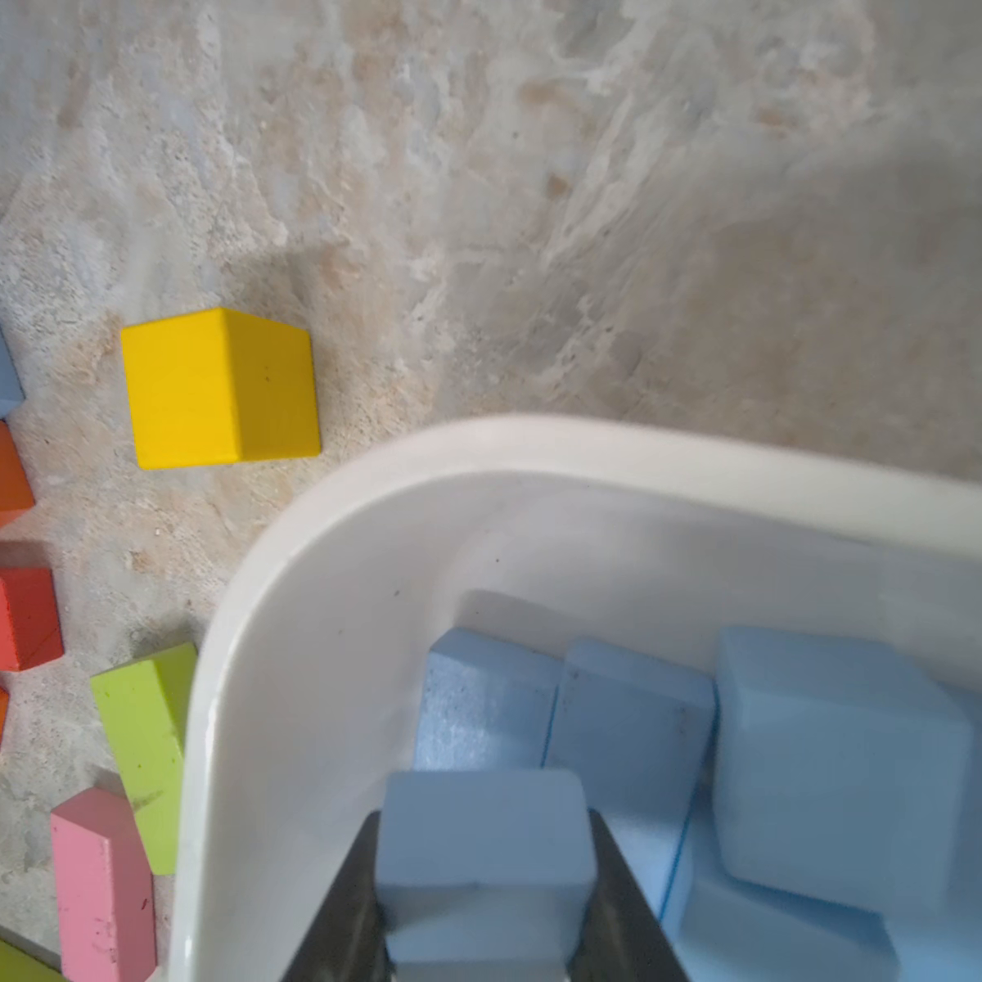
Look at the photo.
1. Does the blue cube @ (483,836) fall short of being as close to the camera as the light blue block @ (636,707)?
no
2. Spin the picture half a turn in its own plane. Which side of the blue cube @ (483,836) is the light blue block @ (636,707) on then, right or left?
left
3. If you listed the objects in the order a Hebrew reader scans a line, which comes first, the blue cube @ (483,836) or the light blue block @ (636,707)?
the light blue block
